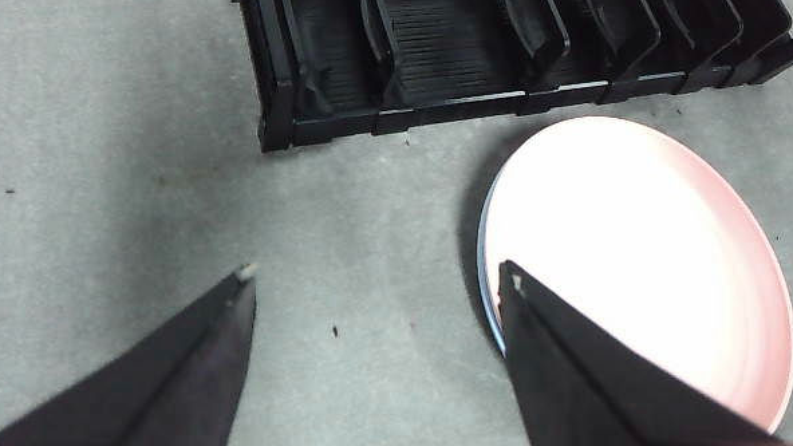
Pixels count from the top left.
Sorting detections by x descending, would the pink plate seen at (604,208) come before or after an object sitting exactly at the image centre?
before
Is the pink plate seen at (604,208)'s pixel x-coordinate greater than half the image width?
yes
